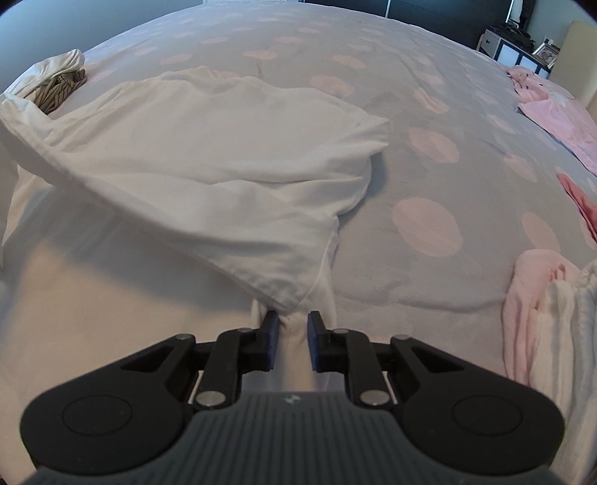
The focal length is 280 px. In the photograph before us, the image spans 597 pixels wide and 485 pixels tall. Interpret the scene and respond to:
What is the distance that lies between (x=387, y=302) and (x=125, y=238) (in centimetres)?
19.5

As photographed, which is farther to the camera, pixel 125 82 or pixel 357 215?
pixel 125 82

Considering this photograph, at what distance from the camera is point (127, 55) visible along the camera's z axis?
1.439 feet

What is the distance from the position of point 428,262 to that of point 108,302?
0.754 ft

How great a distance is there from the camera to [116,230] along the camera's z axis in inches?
7.41

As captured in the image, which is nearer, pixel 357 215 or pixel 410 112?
pixel 357 215

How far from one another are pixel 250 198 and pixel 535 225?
299 mm

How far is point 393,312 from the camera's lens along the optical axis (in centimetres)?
16.9

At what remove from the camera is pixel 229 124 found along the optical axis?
10.49 inches

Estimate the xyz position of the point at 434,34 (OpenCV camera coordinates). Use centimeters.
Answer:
(56.6, -90.0, 78.9)

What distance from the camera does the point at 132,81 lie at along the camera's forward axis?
0.334 metres

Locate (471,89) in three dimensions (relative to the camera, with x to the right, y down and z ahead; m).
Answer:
(0.360, -0.337, 0.426)

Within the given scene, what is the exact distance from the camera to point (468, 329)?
0.163 m

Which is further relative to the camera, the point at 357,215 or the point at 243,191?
the point at 357,215

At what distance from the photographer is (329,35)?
51.7 centimetres

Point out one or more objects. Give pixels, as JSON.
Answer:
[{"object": "crumpled white garment", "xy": [56, 67]}]

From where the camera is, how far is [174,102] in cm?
29.2
